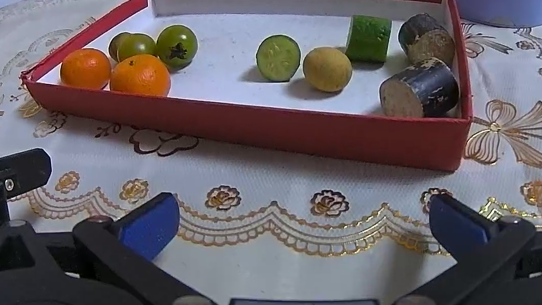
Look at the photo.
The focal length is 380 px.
Suppose the picture is mirrored top-to-bottom. Is the green fruit located at (176, 45) then to the left or right of the green cucumber chunk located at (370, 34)?
Left

If the green cucumber chunk were slid sideways to the nearer side edge of the photo, which edge would it reach, left or right?
Right

